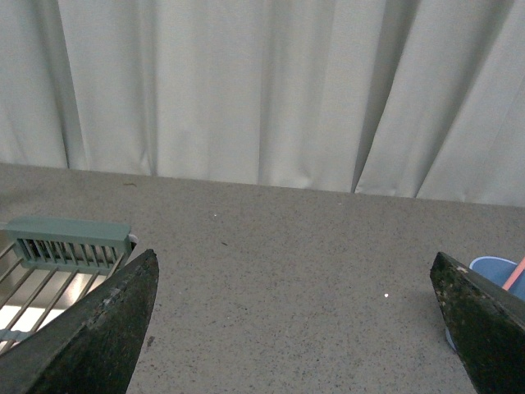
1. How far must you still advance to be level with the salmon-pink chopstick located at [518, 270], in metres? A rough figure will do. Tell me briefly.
Approx. 0.19 meters.
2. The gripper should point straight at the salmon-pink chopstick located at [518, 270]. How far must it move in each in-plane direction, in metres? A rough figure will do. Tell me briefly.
The move is 0.27 meters right and 0.17 meters down.
